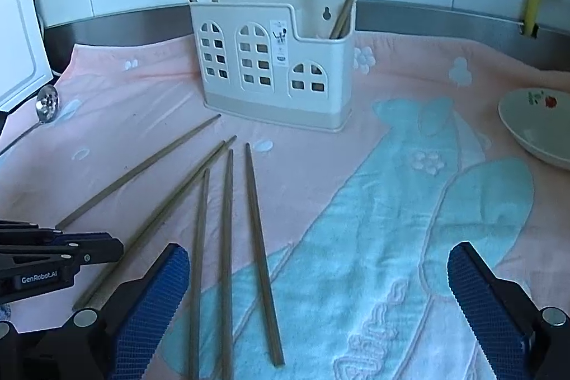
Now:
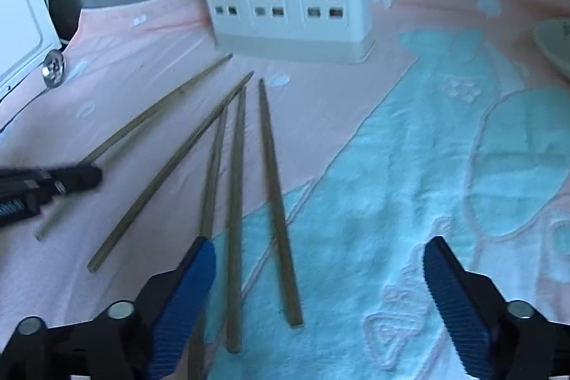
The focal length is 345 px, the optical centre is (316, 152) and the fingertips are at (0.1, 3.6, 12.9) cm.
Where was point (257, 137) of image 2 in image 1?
[243, 201]
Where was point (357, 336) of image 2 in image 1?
[328, 374]
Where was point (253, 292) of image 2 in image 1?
[242, 338]
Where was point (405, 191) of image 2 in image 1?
[370, 258]
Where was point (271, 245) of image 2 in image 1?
[257, 299]
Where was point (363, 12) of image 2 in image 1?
[342, 87]
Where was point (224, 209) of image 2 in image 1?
[216, 265]
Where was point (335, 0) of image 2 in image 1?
[318, 75]
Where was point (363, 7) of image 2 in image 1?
[343, 82]
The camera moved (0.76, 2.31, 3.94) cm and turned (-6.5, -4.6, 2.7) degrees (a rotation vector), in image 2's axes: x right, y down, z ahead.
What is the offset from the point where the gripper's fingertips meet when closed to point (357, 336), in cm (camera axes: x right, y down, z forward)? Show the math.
Match in image 1: (328, 374)
Lens distortion: too large to triangulate
Estimated depth ≈ 14.6 cm
Right of the camera ≈ 2.0 cm
Down from the camera ≈ 8.7 cm
From the fingertips = (right, down, depth) − fingertips = (2.0, 8.7, 14.6) − (0.1, 3.6, 12.9) = (1.9, 5.1, 1.7) cm
Between the fingers? no
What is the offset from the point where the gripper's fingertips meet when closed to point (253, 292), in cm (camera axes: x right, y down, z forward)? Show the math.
Match in image 1: (242, 338)
Lens distortion: too large to triangulate
Estimated depth ≈ 16.9 cm
Right of the camera ≈ -3.3 cm
Down from the camera ≈ 7.3 cm
From the fingertips = (right, down, depth) − fingertips = (-3.3, 7.3, 16.9) − (0.1, 3.6, 12.9) = (-3.4, 3.7, 4.0) cm
Between the fingers? no
